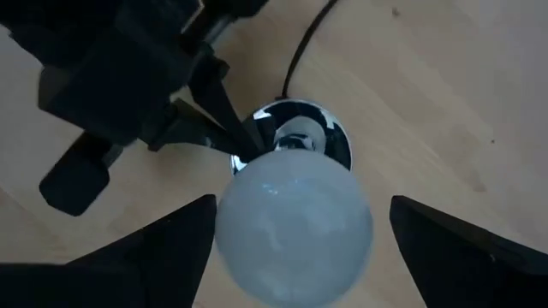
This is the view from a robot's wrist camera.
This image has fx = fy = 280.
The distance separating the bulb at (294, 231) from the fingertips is 0.015 m.
